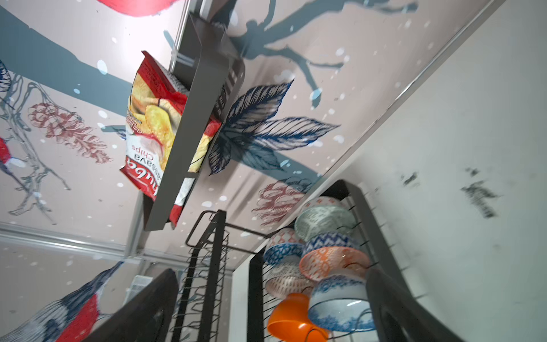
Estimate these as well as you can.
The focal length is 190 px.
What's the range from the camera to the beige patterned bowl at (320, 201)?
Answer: 14.6 in
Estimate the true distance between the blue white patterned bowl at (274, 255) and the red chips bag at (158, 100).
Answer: 14.1 in
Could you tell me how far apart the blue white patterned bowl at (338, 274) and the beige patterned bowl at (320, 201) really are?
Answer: 4.9 in
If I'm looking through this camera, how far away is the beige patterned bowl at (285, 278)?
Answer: 15.8 in
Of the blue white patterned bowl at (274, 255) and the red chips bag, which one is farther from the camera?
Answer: The blue white patterned bowl
